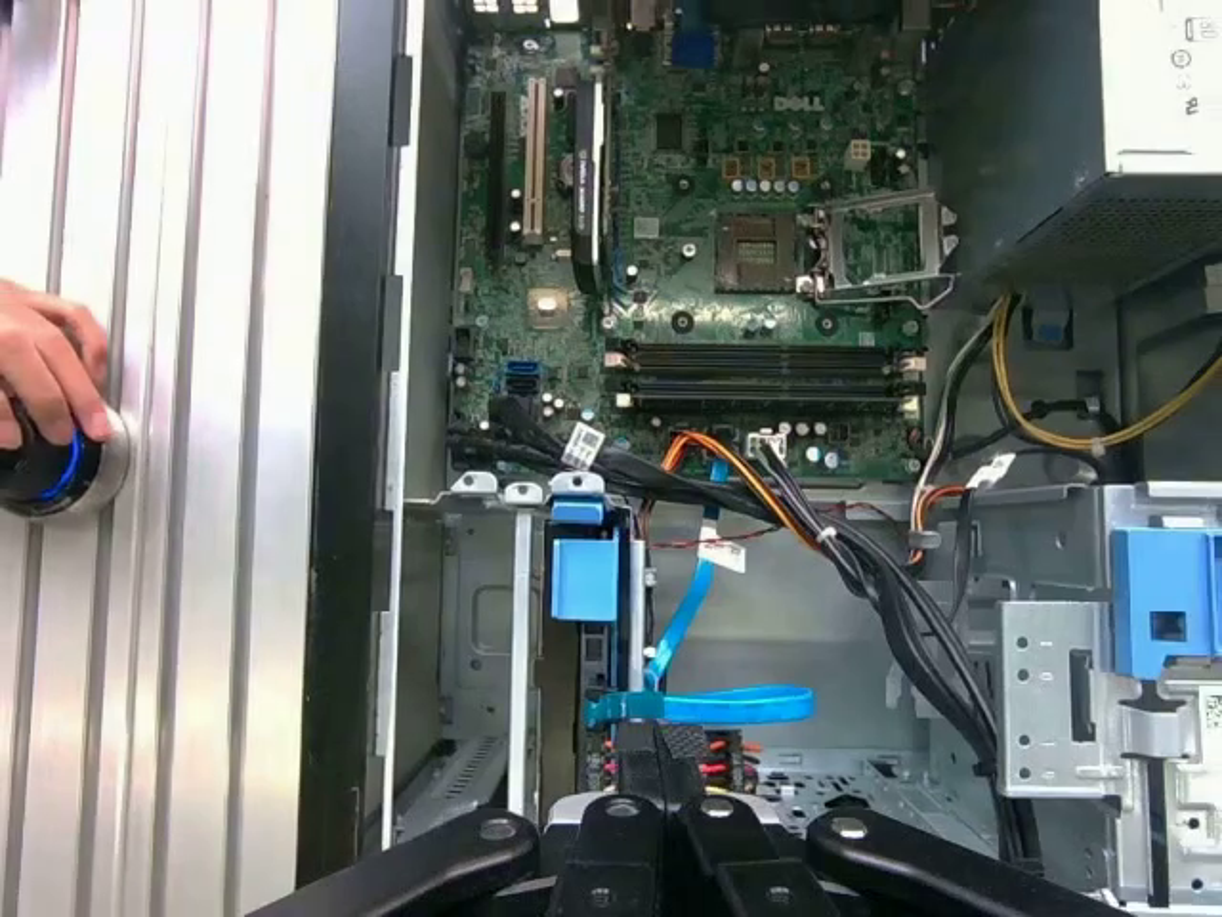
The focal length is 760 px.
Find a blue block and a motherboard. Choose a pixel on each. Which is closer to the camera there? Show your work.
Blue block: pixel (1165, 568), depth ≈ 22.9 cm
Motherboard: pixel (673, 180), depth ≈ 40.2 cm
Depths: 22.9 < 40.2
Closer: blue block
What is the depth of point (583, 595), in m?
0.247
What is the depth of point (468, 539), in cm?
40.3
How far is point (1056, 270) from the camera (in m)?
0.344
